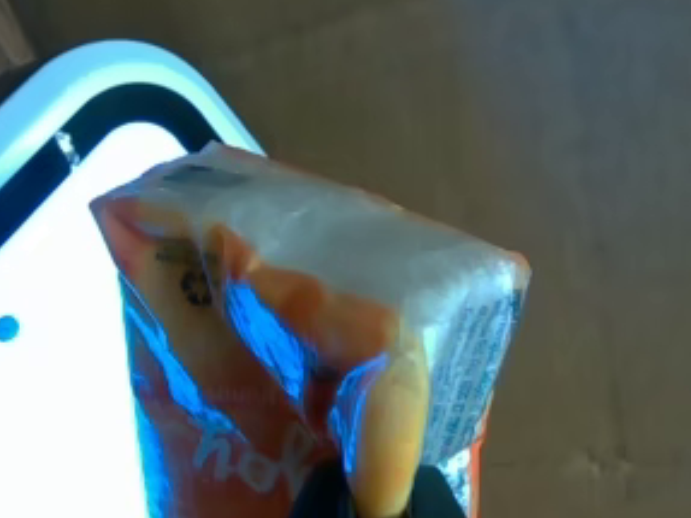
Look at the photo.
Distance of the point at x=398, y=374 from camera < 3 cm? Nope.
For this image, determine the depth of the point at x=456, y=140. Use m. 0.19 m.
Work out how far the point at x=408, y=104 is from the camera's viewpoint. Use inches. 8 in.
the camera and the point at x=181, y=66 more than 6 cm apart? Yep.
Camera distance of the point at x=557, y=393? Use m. 0.22 m.
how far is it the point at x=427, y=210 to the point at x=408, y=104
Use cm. 3 cm.
